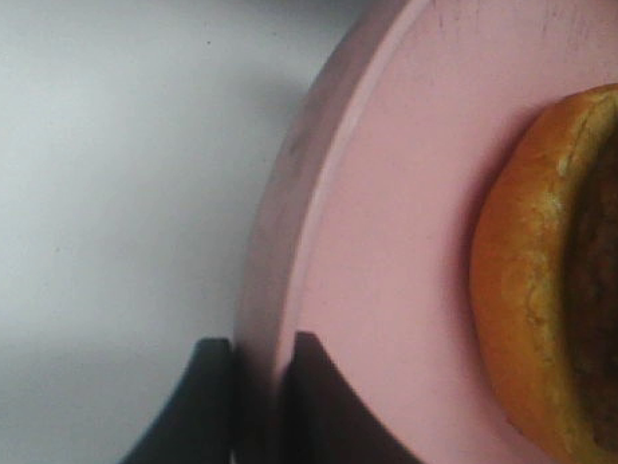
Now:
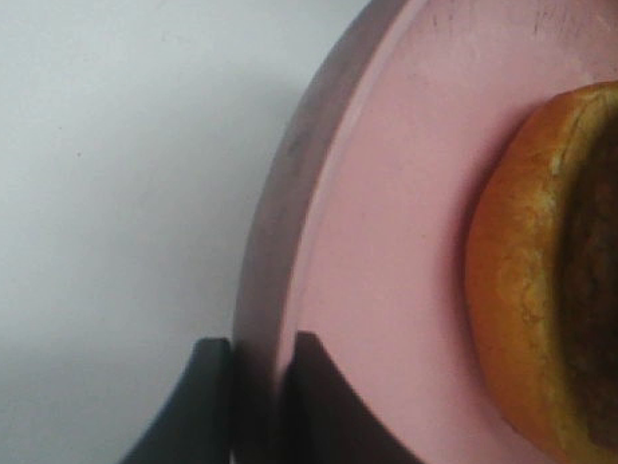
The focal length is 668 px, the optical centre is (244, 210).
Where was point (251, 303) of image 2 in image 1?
moved
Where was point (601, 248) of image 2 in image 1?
moved
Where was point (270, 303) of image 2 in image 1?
moved
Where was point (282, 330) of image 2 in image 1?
moved
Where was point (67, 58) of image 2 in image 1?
out of view
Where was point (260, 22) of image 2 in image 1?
[6, 125]
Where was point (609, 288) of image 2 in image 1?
moved
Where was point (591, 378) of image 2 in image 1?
moved
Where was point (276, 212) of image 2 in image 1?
moved
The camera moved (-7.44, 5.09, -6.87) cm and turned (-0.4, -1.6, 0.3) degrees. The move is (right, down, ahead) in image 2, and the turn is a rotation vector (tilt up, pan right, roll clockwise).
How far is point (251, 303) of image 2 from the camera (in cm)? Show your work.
Same point in image 1: it moved, so can't triangulate
Estimated depth ~ 11.1 cm
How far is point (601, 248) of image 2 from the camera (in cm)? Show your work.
Same point in image 1: it moved, so can't triangulate
Estimated depth ~ 14.6 cm
